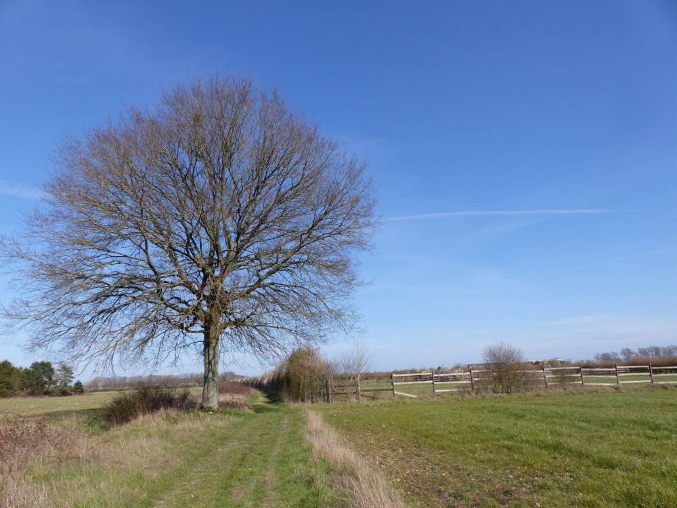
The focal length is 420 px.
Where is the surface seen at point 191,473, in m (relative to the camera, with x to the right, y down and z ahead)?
(-2.91, 4.33, 8.34)

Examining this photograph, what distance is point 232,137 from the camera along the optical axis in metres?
18.0

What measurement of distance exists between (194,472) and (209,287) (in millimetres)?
9321

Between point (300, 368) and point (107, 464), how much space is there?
69.6 ft

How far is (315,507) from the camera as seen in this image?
226 inches

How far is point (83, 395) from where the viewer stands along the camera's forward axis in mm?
57125

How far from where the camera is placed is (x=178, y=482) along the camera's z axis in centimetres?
763

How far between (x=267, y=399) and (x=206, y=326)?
2276 centimetres

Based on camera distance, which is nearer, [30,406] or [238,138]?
[238,138]

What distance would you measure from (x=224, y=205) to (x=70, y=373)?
917 centimetres

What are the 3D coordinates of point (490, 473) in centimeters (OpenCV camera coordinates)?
(278, 402, 771)

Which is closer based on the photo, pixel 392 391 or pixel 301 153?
pixel 301 153

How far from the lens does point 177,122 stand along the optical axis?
1722 cm

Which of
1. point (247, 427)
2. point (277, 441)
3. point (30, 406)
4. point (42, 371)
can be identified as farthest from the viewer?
point (42, 371)

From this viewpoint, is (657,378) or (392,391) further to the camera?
(657,378)

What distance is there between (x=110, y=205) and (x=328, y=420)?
12.4 meters

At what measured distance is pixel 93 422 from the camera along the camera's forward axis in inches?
636

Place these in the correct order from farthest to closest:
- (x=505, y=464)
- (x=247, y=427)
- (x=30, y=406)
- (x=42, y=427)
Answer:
(x=30, y=406) > (x=247, y=427) > (x=42, y=427) > (x=505, y=464)

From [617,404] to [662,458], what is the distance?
13452 mm

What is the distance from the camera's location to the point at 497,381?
28484 mm

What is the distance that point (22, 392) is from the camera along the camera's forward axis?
2010 inches

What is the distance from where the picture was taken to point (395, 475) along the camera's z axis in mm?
8094

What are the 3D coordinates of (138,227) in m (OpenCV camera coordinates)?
(-7.52, -1.00, 15.84)
